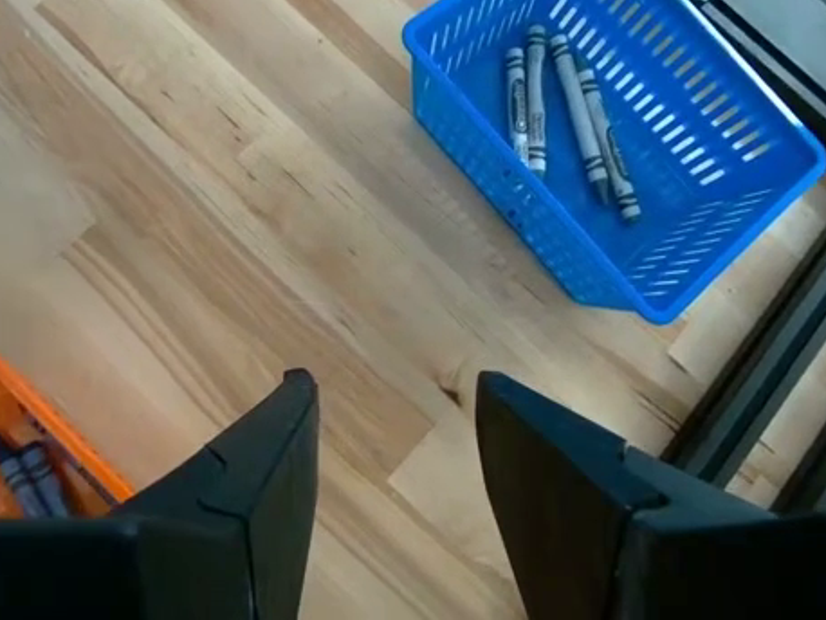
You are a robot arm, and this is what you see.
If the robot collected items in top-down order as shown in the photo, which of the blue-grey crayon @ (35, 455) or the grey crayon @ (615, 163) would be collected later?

The blue-grey crayon

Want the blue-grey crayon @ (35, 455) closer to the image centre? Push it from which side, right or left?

Left

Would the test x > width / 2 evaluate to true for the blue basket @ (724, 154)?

Yes

